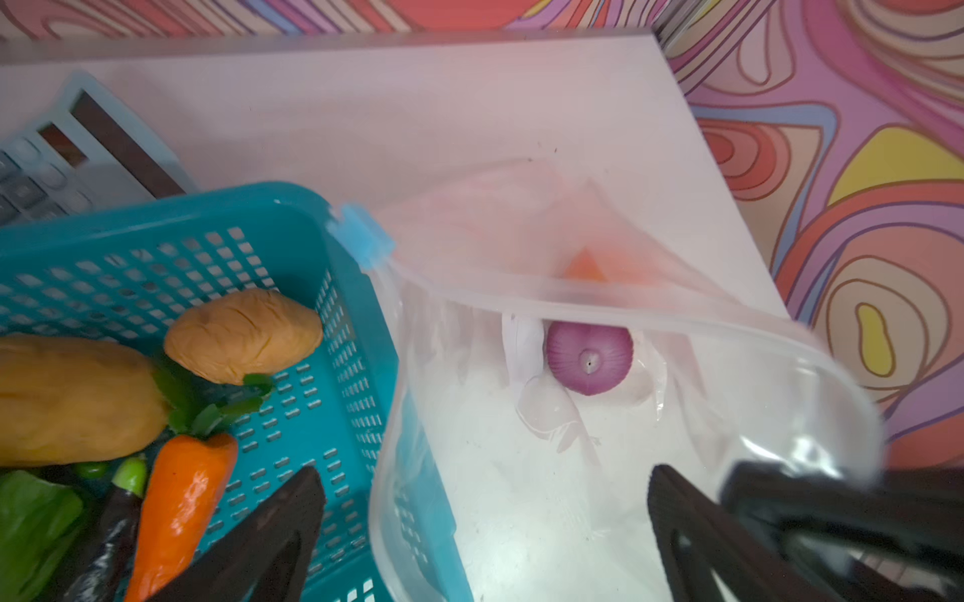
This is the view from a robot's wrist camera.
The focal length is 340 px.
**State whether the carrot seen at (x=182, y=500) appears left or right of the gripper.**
Left

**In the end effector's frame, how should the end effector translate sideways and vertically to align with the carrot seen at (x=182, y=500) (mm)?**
172 mm to the left, then 97 mm down

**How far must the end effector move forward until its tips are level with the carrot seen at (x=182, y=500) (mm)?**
64 mm

